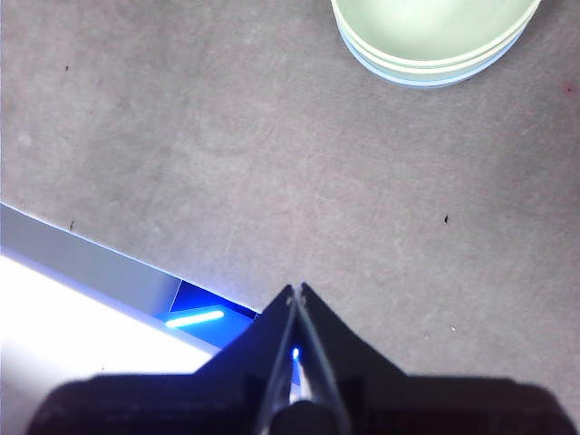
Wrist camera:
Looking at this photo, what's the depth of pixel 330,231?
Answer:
34.9 centimeters.
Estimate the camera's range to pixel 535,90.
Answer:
31.7 centimeters.
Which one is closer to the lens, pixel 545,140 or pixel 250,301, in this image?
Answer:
Pixel 545,140.
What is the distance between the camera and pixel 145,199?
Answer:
38.9 centimeters.
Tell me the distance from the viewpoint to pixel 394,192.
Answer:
33.8 centimeters.
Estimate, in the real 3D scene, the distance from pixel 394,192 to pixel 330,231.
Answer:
6.3 centimeters.
